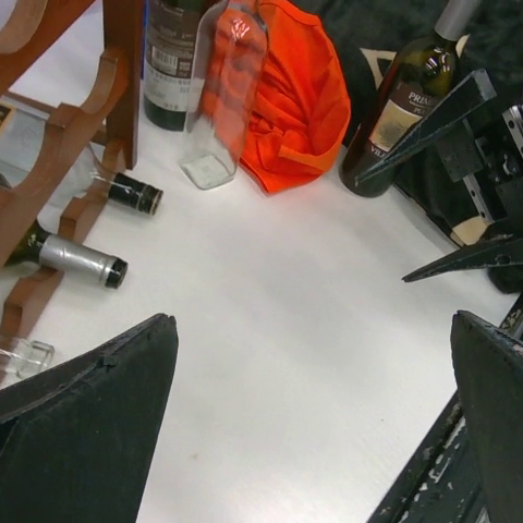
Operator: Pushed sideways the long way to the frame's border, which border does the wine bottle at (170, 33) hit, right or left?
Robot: right
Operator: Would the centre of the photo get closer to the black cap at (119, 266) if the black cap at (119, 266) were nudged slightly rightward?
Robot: yes
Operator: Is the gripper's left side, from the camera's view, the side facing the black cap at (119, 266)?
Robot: yes
